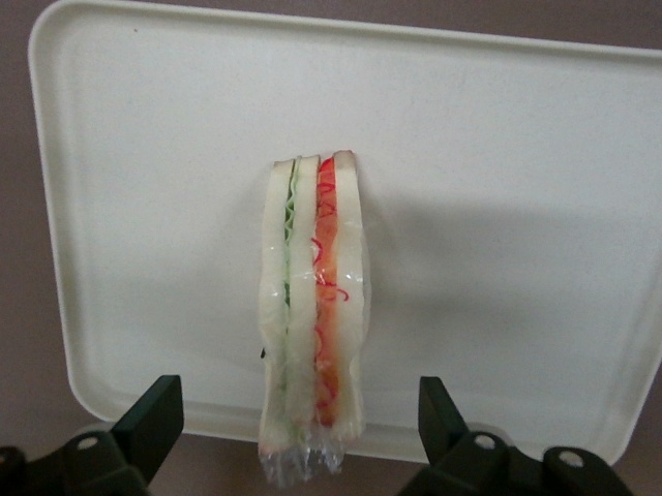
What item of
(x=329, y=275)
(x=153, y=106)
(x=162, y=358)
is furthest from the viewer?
(x=162, y=358)

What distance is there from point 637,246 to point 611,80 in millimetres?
96

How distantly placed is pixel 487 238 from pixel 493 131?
6.1cm

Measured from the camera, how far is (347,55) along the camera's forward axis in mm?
213

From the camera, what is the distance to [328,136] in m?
0.226

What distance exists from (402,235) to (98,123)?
189 millimetres

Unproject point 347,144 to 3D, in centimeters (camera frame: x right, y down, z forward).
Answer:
(0.7, -6.2, 22.6)

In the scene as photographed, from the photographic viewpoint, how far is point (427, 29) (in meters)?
0.204

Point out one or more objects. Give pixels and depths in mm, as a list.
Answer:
- sandwich [316,319]: 170 mm
- cream tray [495,207]: 232 mm

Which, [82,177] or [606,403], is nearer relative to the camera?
[82,177]

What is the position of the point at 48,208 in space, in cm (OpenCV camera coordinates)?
(-17.1, -2.7, 23.9)

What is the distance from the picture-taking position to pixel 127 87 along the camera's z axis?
0.737 ft

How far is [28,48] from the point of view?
8.78 inches

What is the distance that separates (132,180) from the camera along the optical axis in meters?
0.240

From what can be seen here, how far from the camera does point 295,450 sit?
0.170 meters

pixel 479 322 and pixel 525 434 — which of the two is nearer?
pixel 479 322

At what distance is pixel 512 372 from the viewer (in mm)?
263

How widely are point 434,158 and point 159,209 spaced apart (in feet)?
0.546
